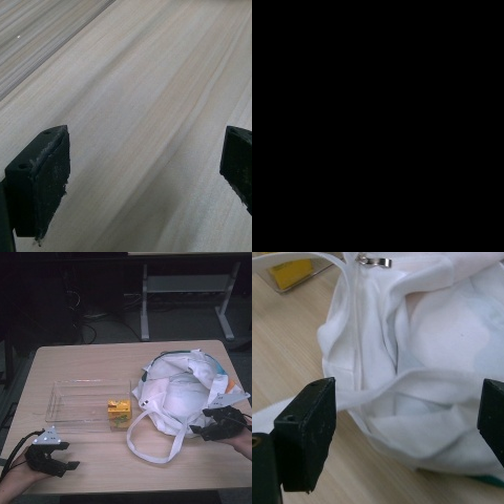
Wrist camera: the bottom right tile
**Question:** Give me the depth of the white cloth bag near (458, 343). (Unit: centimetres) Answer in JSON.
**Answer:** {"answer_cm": 21.6}

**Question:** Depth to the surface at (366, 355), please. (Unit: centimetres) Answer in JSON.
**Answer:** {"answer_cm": 19.0}

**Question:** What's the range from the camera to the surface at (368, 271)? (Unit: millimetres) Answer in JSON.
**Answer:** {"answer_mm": 235}

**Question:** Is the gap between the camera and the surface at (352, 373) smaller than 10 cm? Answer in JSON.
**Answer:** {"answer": false}

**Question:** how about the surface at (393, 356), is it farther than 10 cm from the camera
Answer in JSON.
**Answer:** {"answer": true}

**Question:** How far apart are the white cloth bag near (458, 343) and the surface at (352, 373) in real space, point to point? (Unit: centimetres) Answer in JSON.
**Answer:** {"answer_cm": 10.1}

